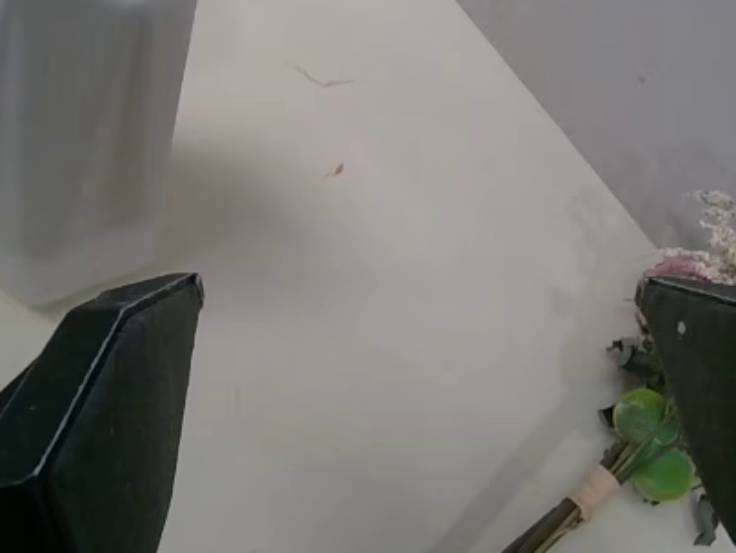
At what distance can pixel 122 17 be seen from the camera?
0.467 feet

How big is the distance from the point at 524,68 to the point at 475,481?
0.782 ft

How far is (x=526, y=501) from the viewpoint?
1.041 ft

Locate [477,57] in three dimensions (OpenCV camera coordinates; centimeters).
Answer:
(6.2, -12.4, 40.0)

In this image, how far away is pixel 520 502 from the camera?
0.315m

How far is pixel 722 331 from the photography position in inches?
3.38

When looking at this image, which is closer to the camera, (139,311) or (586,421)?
(139,311)

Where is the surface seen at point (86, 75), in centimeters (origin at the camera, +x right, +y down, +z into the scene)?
(-6.2, -4.4, 15.5)

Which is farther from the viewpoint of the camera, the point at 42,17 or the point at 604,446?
the point at 604,446

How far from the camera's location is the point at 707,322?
0.089 meters

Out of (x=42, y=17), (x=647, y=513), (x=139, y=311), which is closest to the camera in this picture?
(x=139, y=311)

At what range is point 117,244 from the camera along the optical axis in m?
0.235

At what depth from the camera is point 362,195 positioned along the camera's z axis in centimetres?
32.9

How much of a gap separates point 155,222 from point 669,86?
377 mm

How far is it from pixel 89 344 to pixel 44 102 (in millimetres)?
112

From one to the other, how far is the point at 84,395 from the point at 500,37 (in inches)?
15.57

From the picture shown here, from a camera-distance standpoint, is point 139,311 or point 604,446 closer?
point 139,311

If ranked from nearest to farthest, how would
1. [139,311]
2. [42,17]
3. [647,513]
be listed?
[139,311], [42,17], [647,513]

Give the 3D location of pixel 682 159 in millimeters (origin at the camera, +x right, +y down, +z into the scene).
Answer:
(201, -75, 456)

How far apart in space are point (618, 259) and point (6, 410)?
37.6 centimetres

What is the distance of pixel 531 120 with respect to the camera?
0.404 metres

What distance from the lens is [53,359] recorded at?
0.070m

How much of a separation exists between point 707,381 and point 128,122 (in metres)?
0.143
